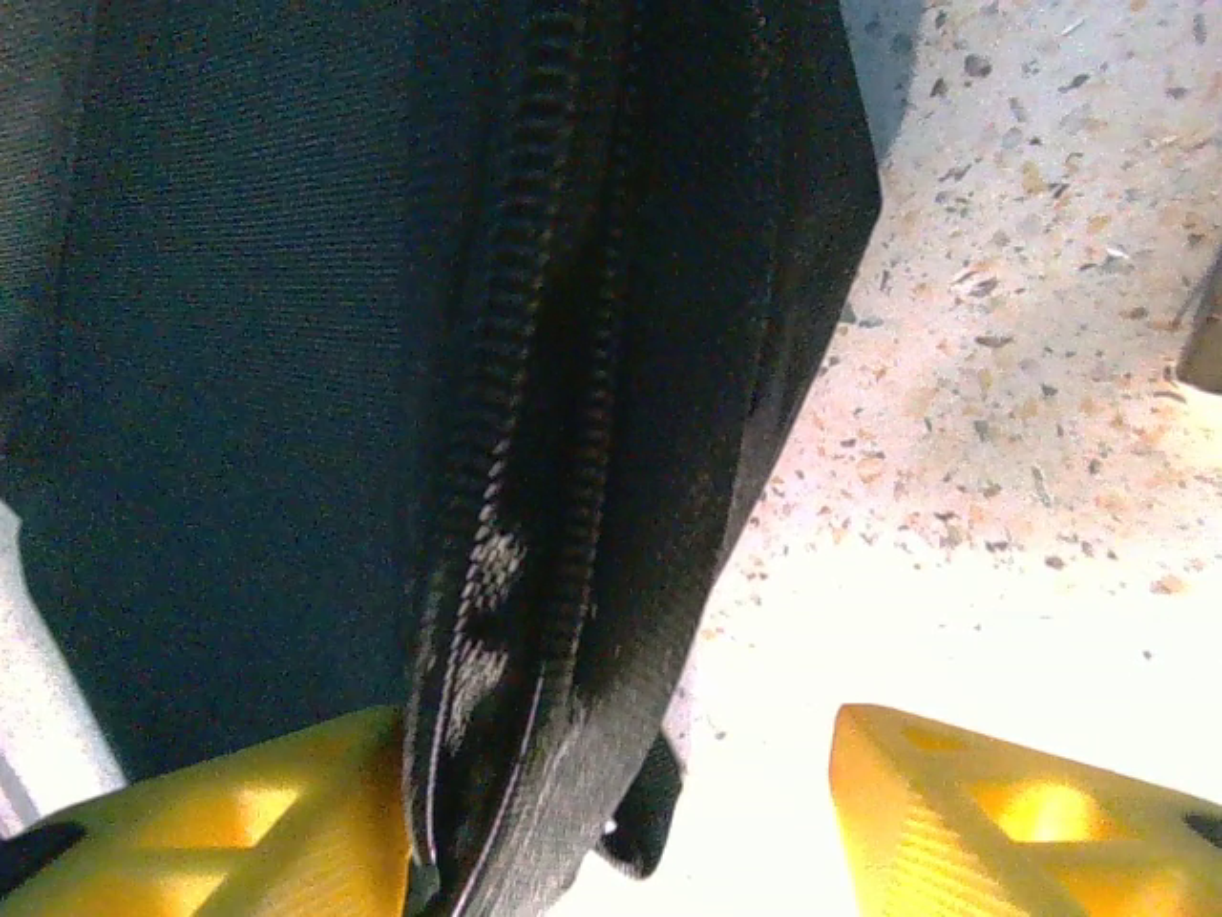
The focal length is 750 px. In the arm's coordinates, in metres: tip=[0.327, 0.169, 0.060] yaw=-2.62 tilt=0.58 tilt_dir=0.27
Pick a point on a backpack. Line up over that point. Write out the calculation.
Backpack: at (287, 344)
Where the gripper would land: (624, 743)
Error right in the image ≈ -0.108 m
Error up in the image ≈ 0.037 m
Image right, in the arm's axes = (cos(yaw), sin(yaw)) = (cos(-2.62), sin(-2.62)) = (-0.867, -0.498)
Image up, in the arm's axes = (-sin(yaw), cos(yaw)) = (0.498, -0.867)
Move = error right × image right + error up × image up = -0.108 × (-0.867, -0.498) + 0.037 × (0.498, -0.867) = (0.112, 0.022) m
Target = tip + move = (0.327, 0.169) + (0.112, 0.022) = (0.439, 0.191) m
Length of the move = √(0.112² + 0.022²) = 0.114 m
Already lined up (within 0.02 m)? 0.114 ≥ 0.02, so no
